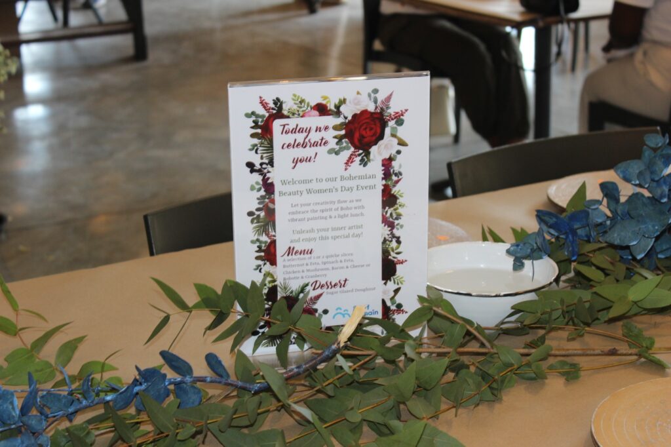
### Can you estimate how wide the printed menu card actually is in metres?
0.21

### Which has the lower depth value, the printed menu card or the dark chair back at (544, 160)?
printed menu card

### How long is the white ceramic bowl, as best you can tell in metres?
0.15

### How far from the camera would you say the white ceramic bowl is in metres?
1.46

